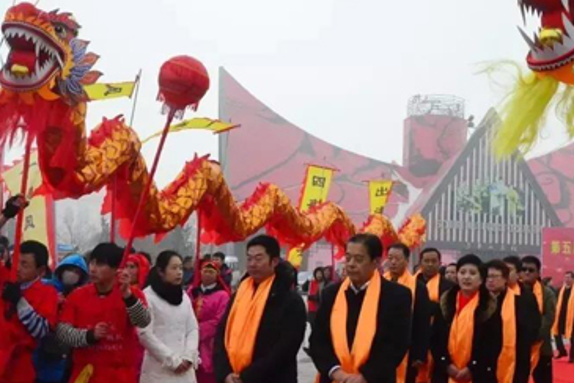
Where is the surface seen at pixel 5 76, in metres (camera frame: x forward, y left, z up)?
(3.44, 1.30, 0.54)

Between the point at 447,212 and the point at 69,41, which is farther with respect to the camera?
the point at 447,212

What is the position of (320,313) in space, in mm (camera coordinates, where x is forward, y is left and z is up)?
(3109, -145, -531)

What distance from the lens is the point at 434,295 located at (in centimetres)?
533

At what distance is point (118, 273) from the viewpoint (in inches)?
125

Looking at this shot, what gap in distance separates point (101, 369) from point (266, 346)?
0.76 m

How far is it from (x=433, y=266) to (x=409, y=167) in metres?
30.0

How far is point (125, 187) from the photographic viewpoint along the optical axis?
16.6 feet

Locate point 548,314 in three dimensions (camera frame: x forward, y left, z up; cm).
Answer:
(589, -221, -105)

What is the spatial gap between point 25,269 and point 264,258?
3.44 feet

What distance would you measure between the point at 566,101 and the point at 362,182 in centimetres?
2856

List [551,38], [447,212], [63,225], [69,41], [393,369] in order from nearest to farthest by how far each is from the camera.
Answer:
[551,38]
[393,369]
[69,41]
[63,225]
[447,212]

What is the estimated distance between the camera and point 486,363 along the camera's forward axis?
3751mm

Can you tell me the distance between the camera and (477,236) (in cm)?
3038

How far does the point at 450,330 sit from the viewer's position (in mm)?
3887

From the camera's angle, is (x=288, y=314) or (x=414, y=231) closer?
(x=288, y=314)

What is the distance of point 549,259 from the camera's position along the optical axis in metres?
21.8

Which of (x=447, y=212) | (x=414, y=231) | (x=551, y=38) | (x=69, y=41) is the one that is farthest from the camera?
(x=447, y=212)

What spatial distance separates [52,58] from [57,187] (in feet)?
3.30

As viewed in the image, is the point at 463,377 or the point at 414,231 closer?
the point at 463,377

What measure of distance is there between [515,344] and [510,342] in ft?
0.13

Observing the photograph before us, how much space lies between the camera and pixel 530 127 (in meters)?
2.48

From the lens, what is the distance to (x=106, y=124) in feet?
15.7
